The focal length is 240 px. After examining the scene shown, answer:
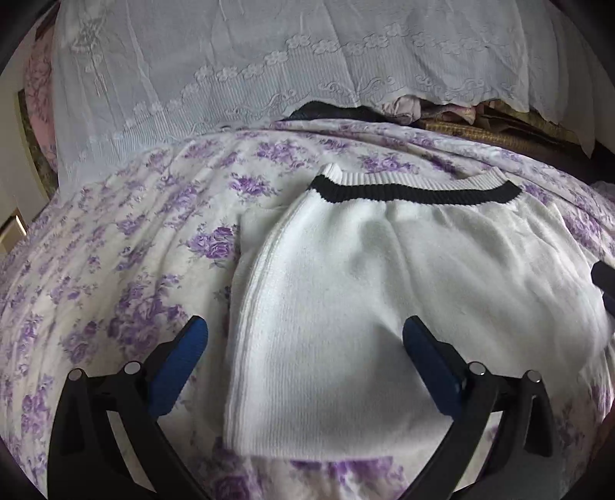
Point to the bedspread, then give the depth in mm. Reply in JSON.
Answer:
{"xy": [115, 250], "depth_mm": 202}

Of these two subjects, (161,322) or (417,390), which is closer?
(417,390)

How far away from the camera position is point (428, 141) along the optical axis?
279 mm

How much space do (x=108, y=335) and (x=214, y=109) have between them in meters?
0.554

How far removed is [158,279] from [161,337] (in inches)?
2.00

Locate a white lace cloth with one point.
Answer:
(231, 69)

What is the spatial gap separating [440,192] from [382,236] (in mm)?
101

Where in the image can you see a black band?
(415, 194)

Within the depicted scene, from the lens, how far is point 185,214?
22.3cm

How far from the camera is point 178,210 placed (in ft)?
0.746

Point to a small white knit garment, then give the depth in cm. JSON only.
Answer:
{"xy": [384, 308], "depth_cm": 13.2}

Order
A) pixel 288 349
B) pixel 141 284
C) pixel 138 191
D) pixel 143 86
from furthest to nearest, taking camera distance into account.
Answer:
pixel 143 86 → pixel 138 191 → pixel 141 284 → pixel 288 349

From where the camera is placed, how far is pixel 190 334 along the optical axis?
0.303ft

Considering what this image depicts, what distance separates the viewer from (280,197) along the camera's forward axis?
9.91 inches

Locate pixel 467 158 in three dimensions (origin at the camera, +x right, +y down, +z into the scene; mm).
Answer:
(233, -134, 258)

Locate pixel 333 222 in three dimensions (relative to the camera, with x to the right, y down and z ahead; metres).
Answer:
(0.024, -0.025, 0.195)

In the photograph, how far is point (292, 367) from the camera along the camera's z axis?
0.354 feet

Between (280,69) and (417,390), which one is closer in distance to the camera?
(417,390)

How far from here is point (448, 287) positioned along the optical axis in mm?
131

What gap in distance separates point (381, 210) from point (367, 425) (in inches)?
6.60

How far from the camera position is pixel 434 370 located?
74mm
